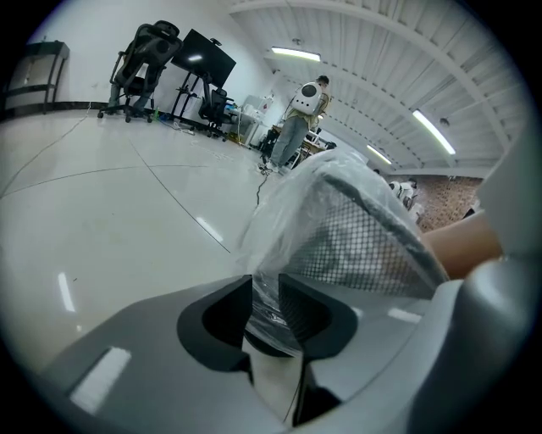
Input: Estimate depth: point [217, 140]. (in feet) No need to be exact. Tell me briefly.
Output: Point [217, 140] is at a depth of 6 feet.
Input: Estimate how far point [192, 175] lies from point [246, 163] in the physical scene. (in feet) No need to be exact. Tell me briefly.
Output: The real-world distance between point [246, 163] and point [192, 175] is approximately 3 feet.
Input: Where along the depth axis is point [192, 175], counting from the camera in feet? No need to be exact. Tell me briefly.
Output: From where the picture was taken, point [192, 175] is about 2 feet away.
